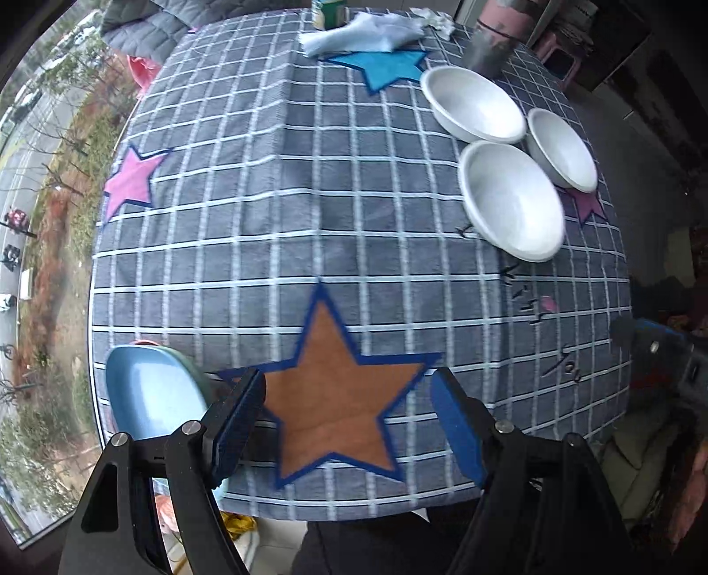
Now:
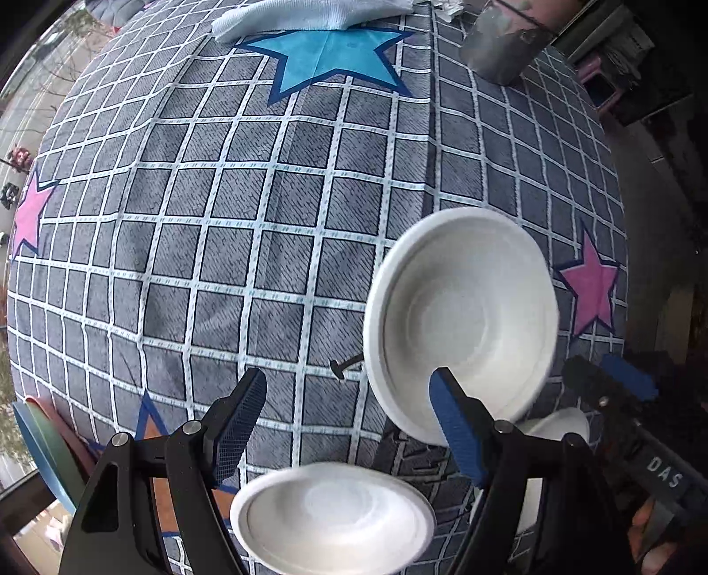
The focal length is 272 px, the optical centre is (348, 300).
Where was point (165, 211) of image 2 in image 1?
[319, 153]
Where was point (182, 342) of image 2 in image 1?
[354, 230]
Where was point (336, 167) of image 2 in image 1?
[425, 130]
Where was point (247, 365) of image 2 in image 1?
[406, 238]
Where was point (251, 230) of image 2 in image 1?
[388, 162]
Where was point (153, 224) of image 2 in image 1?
[310, 161]
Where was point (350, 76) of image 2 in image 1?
[409, 81]
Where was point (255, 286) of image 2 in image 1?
[400, 191]
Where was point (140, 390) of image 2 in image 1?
[314, 278]
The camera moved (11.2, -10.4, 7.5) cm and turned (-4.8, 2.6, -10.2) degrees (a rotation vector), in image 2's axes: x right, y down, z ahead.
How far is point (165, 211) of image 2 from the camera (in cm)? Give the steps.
In image 1: (319, 153)
Lens distortion: too large to triangulate
Depth ~ 14.4 cm
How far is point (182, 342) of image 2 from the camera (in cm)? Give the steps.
In image 1: (354, 230)
Lens distortion: too large to triangulate
Depth ~ 14.7 cm
